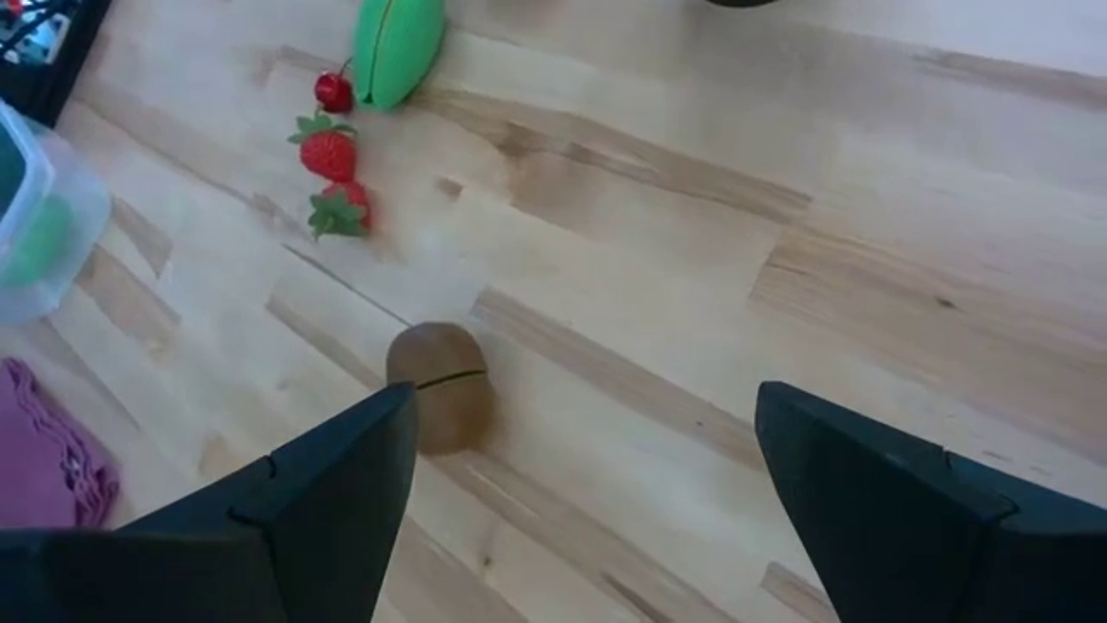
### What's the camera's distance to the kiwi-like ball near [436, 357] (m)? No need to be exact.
That's 0.26 m.

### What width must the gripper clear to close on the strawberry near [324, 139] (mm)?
Somewhere near 38 mm.

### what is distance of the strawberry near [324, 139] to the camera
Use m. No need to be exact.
Approximately 0.35 m.

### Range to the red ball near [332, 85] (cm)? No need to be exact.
Somewhere near 37 cm.

